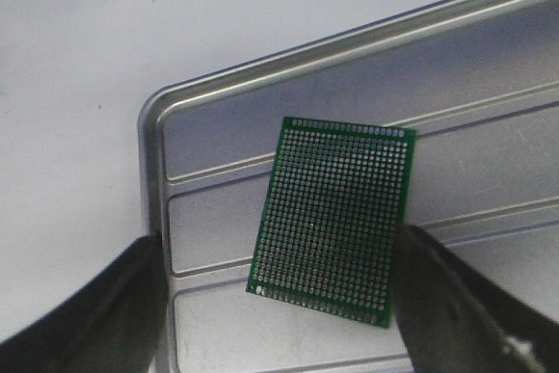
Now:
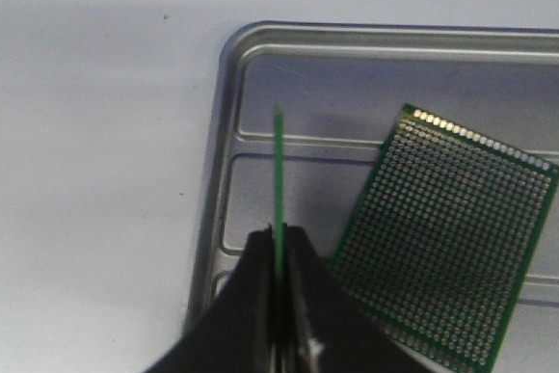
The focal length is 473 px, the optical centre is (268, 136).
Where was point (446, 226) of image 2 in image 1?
[333, 205]
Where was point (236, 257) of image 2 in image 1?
[184, 278]
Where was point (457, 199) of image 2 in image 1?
[337, 181]
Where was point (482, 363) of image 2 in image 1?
[381, 309]
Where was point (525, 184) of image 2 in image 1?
[387, 153]
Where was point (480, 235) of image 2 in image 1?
[360, 205]
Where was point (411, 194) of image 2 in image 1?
[301, 188]
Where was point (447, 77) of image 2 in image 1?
[313, 85]
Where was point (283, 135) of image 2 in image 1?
[201, 171]
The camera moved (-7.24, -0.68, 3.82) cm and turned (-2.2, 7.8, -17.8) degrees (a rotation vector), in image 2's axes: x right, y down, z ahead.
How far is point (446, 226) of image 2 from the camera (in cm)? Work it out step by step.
In image 1: (333, 205)
Lens distortion: small
Without the rotation = (333, 205) rotated by (2.2, -7.8, 17.8) degrees = (248, 193)
Shift in x = 248 - 446 = -198 px
Pixels from centre = 248 - 268 = -20 px
Depth = (focal length · move right - pixels from centre · move ahead) / shift = (473 · (-7.24) - (-20) · 3.82) / (-198) = (-3424.52 - (-76.4)) / (-198) = -3348.12 / (-198) = 16.9 cm
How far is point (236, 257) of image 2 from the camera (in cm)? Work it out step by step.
In image 1: (184, 278)
Lens distortion: small
Without the rotation = (184, 278) rotated by (2.2, -7.8, 17.8) degrees = (79, 221)
Shift in x = 79 - 236 = -157 px
Pixels from centre = 79 - 268 = -189 px
Depth = (focal length · move right - pixels from centre · move ahead) / shift = (473 · (-7.24) - (-189) · 3.82) / (-157) = (-3424.52 - (-721.98)) / (-157) = -2702.54 / (-157) = 17.2 cm
